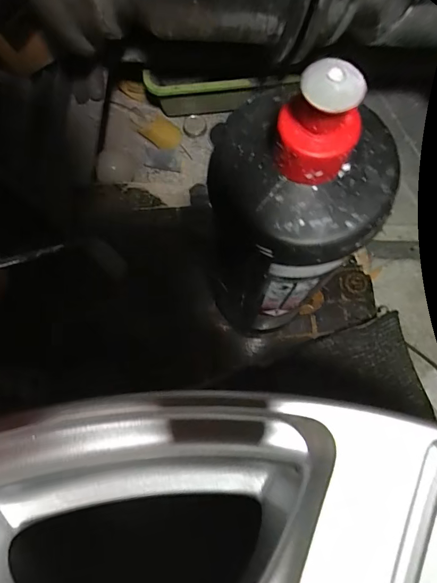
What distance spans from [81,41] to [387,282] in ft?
1.589

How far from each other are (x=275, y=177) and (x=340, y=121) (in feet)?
0.101

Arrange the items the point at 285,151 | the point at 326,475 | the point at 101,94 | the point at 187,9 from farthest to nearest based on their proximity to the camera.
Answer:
the point at 101,94
the point at 187,9
the point at 285,151
the point at 326,475

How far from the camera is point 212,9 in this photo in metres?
0.349

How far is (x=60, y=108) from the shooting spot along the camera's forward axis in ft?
1.712

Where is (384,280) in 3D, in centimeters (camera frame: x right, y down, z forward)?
(23.8, -1.6, 55.7)

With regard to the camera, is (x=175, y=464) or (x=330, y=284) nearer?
(x=175, y=464)

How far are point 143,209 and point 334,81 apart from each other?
0.317m

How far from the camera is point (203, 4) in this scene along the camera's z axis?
34.1 centimetres

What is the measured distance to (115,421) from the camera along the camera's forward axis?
125 millimetres

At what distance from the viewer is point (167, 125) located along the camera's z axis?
618 millimetres

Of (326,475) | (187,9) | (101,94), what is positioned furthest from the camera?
(101,94)

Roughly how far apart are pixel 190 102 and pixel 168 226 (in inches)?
11.42

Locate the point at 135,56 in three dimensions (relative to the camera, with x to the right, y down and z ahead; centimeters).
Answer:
(-11.0, -30.9, 51.0)

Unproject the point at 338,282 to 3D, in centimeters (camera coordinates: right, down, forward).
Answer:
(11.9, -0.9, 38.5)

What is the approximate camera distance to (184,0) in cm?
33.6

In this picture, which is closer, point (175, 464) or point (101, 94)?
point (175, 464)

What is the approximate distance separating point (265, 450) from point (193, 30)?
0.416m

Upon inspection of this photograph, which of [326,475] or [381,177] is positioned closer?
[326,475]

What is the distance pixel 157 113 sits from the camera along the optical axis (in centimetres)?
63.5

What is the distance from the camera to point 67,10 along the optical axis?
353 millimetres

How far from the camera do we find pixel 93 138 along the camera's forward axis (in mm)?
514

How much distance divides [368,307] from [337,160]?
27.1cm
